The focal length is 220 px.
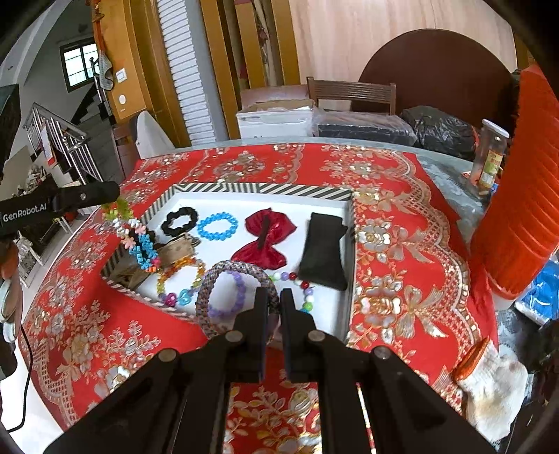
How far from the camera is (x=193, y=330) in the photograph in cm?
21.1

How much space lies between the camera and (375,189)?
0.35 metres

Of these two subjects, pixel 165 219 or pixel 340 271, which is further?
pixel 165 219

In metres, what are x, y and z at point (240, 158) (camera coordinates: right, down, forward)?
(-0.074, -0.202, 0.508)

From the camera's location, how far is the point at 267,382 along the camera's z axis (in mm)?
166

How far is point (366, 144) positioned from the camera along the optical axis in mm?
513

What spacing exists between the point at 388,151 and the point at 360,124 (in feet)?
0.55

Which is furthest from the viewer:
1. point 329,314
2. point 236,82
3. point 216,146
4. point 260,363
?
point 236,82

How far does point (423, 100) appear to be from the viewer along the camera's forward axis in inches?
26.70

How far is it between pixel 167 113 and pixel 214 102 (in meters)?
0.29

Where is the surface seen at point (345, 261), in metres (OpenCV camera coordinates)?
(0.090, 0.026, 0.245)

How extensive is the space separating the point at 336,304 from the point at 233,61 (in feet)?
4.15

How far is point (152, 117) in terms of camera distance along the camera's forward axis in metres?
0.96

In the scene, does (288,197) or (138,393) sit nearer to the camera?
(138,393)

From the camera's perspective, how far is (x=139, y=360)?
0.607ft

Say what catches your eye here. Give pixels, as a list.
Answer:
- braided grey bracelet (210, 290)

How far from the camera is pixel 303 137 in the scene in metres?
0.58

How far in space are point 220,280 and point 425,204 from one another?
0.36 meters
